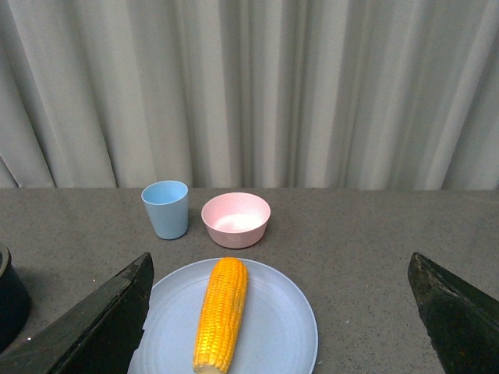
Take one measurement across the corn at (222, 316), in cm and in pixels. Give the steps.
Real size ≈ 4.8 cm
Endpoints: (200, 312), (241, 320)
Apparent size = √((241 - 200)² + (320 - 312)²) = 42 px
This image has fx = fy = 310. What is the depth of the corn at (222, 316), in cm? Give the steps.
Distance = focal length · real size / apparent size = 310 · 4.8 / 42 = 35.4 cm
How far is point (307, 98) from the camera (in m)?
0.637
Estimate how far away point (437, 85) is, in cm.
60.9
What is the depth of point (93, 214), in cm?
61.9
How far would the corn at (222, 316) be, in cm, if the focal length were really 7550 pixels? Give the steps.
Distance = focal length · real size / apparent size = 7550 · 4.8 / 42 = 862.9 cm
